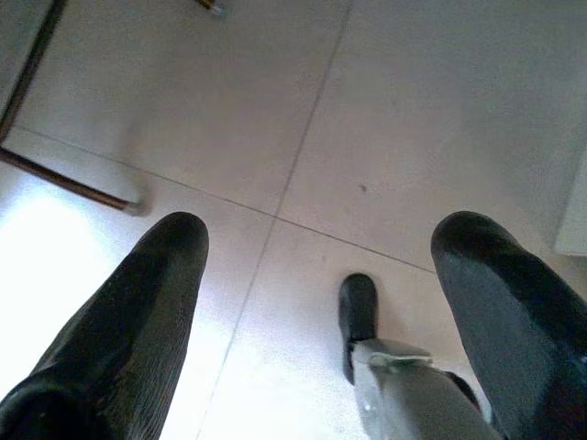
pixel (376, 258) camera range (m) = 0.65
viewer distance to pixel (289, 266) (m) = 0.65
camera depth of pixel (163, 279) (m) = 0.07
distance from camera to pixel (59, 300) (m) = 0.67
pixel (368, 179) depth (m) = 0.65
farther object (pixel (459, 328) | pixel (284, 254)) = pixel (284, 254)
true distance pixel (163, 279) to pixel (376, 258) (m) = 0.60
